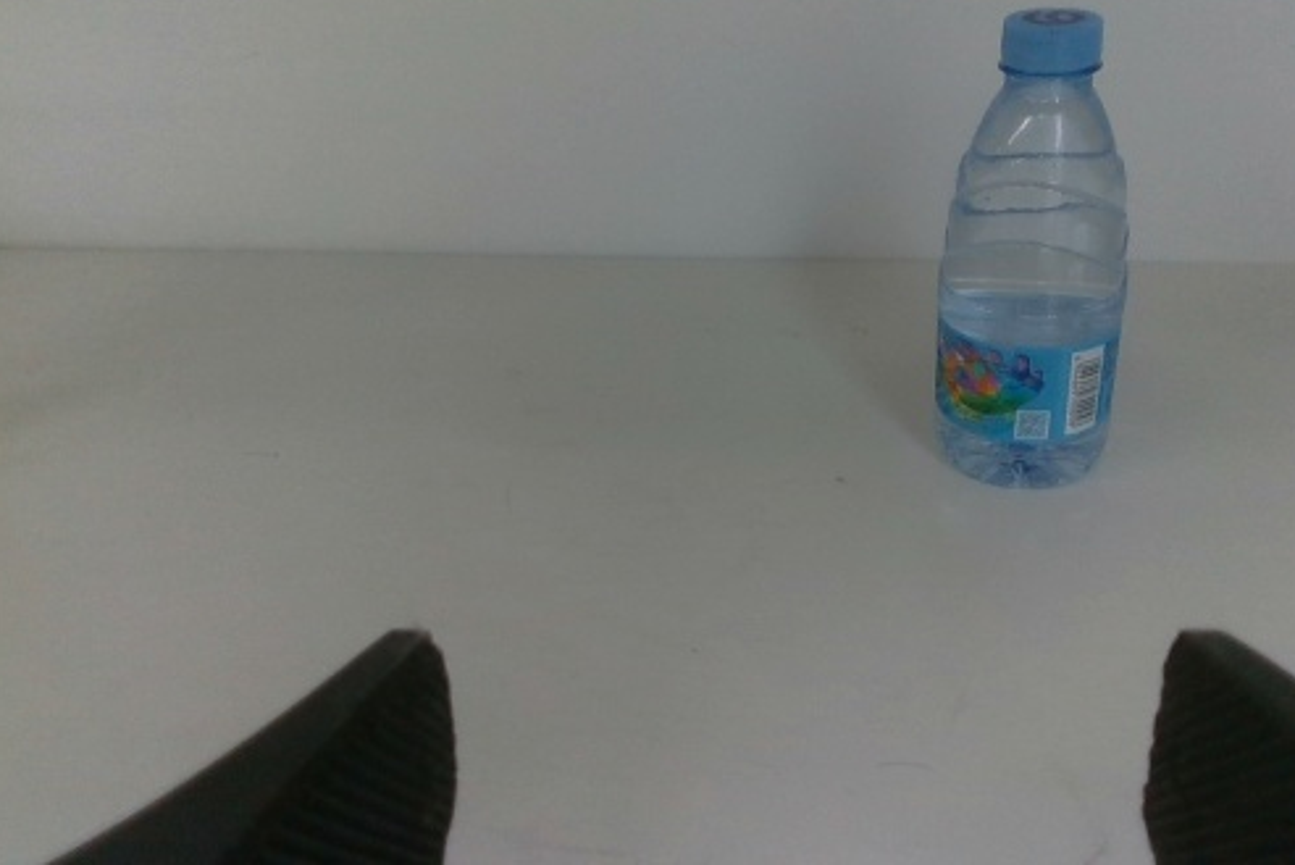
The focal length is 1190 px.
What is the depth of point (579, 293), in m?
0.622
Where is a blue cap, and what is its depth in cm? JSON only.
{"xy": [1054, 35], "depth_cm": 37.4}
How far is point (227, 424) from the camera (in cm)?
50.6
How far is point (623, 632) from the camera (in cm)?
38.4
